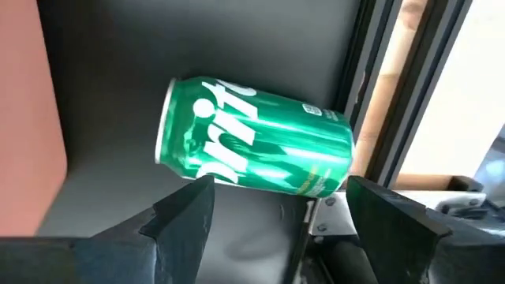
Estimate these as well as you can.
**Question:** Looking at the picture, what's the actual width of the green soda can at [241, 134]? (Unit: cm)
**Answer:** 6.2 centimetres

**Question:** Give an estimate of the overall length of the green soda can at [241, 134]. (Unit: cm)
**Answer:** I'd guess 12.3 centimetres.

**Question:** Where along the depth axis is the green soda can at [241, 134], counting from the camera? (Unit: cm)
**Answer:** About 15.3 centimetres.

